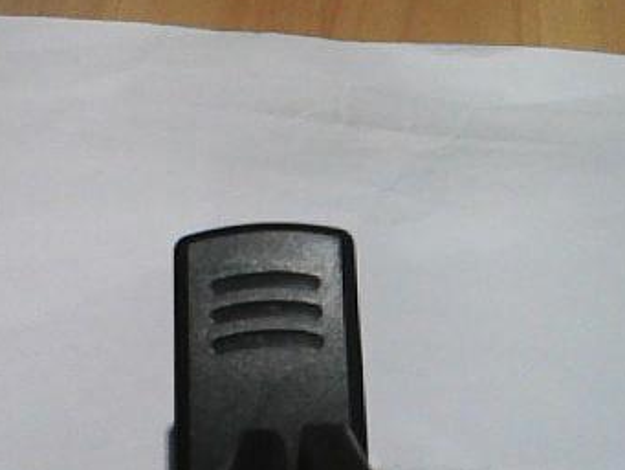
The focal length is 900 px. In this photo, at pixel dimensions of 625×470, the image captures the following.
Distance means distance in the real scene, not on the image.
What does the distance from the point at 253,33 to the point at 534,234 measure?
0.430 ft

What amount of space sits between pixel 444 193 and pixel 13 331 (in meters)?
0.134

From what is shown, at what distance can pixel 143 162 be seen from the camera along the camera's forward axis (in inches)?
11.71

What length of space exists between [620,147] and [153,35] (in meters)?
0.168

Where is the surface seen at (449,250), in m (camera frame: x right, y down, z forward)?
(0.040, 0.005, 0.267)

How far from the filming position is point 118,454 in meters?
0.231

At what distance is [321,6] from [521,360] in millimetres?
166

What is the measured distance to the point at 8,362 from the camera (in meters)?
0.251

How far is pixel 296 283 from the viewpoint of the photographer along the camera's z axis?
15.8 cm

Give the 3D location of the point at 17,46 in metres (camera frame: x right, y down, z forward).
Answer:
(-0.106, -0.068, 0.330)

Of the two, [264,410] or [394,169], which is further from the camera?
[394,169]

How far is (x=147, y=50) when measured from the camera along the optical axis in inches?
13.03

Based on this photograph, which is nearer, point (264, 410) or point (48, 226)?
point (264, 410)

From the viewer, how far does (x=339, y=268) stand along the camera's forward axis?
0.159m

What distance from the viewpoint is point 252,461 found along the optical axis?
104mm

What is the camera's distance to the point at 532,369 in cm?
24.0

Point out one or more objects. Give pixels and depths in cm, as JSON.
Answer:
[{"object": "stapler", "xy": [268, 322], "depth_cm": 15.7}, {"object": "paper", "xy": [552, 322], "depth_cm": 24.9}]

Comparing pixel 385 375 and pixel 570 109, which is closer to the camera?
pixel 385 375
